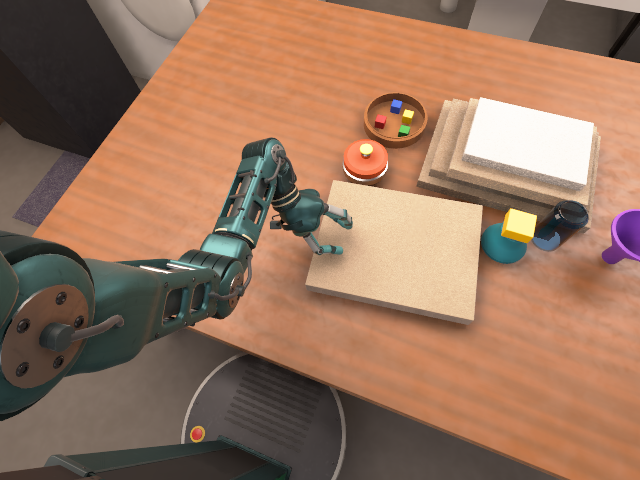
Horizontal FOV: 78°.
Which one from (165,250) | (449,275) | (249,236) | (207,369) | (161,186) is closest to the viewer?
(249,236)

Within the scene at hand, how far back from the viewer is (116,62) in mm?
1937

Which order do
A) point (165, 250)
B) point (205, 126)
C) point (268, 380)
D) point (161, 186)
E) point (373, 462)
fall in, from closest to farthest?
1. point (165, 250)
2. point (161, 186)
3. point (205, 126)
4. point (268, 380)
5. point (373, 462)

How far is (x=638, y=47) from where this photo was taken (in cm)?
207.0

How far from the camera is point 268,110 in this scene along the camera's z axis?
44.76 inches

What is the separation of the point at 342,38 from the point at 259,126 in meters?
0.42

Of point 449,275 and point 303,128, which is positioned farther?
point 303,128

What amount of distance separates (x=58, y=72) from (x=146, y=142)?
3.100 feet

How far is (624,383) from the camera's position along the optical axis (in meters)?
0.78

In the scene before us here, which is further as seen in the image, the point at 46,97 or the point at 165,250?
the point at 46,97

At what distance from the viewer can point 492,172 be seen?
2.945ft

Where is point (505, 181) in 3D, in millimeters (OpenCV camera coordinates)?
(417, -132, 886)

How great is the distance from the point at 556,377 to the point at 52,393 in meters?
1.76

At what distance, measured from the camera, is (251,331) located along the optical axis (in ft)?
2.83

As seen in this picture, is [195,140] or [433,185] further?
[195,140]

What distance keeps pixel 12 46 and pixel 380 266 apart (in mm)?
1618

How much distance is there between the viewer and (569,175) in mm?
853

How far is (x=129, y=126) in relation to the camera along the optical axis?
113.8cm

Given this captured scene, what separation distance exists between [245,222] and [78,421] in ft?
4.63

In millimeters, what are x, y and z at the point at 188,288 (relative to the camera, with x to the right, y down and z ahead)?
(-146, 54, 439)

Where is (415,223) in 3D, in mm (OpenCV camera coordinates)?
(221, -38, 911)

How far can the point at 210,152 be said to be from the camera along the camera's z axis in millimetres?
1082

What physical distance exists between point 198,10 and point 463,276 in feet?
5.34
